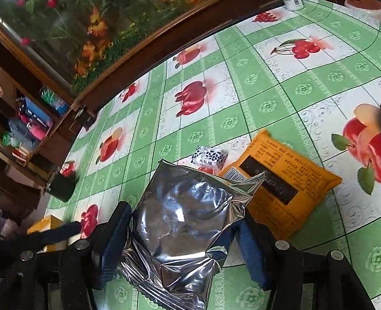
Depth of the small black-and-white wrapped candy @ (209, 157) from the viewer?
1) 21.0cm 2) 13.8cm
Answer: 1)
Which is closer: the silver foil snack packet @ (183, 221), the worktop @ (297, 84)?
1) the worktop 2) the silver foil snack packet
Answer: 2)
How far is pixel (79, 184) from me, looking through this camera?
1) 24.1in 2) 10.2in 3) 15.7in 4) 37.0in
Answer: 3)
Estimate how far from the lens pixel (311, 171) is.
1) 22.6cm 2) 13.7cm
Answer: 2)
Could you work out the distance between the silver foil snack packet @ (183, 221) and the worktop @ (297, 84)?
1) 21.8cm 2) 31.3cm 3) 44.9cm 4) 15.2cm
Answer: 1)
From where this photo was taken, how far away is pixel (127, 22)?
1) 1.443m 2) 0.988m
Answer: 2)
